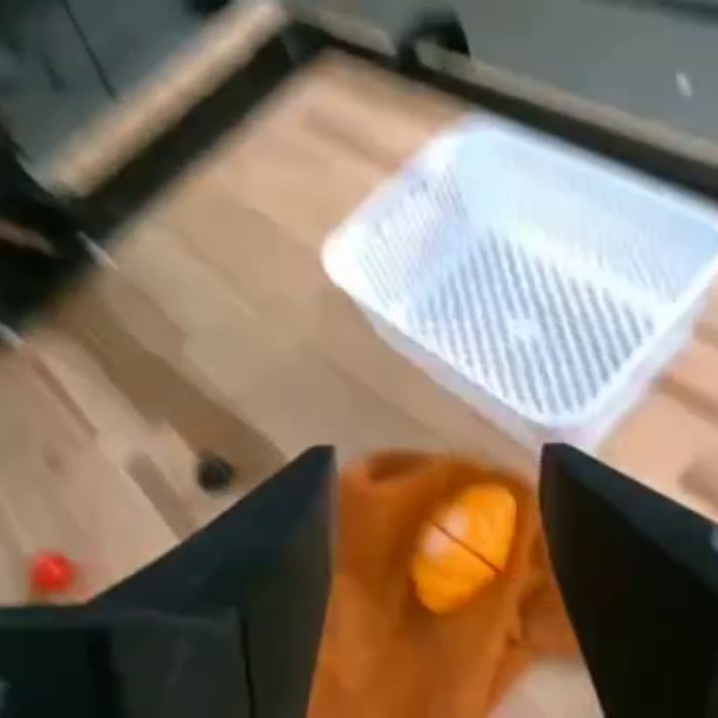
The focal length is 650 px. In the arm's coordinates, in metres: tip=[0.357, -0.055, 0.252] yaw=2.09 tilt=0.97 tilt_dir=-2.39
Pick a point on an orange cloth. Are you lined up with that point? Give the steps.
Orange cloth: at (415, 661)
Where the gripper would land if lowered vertically: (573, 672)
Gap right in the image ≈ -0.079 m
Gap up in the image ≈ 0.007 m
Image right, in the arm's axes = (cos(yaw), sin(yaw)) = (cos(2.09), sin(2.09)) = (-0.496, 0.868)
Image up, in the arm's axes = (-sin(yaw), cos(yaw)) = (-0.868, -0.496)
Move = gap right × image right + gap up × image up = -0.079 × (-0.496, 0.868) + 0.007 × (-0.868, -0.496) = (0.033, -0.072) m
New position = tip + move = (0.357, -0.055) + (0.033, -0.072) = (0.390, -0.127) m
Length of the move = √(0.033² + (-0.072)²) = 0.079 m
Lined up (within 0.02 m)? 0.079 ≥ 0.02, so no
